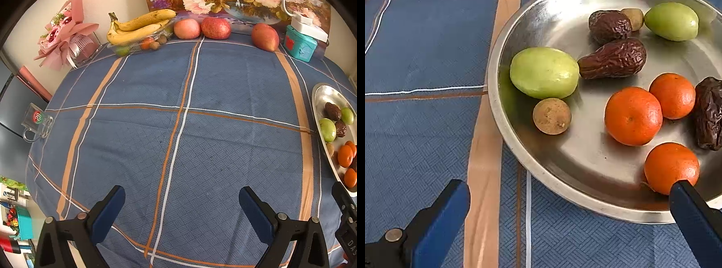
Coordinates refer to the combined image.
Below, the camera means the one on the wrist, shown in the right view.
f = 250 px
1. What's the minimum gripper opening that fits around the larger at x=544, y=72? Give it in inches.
Probably around 1.9 inches.
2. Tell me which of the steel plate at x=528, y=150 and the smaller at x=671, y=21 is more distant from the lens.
The more distant is the smaller.
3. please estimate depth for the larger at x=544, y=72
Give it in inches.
Approximately 6.6 inches.
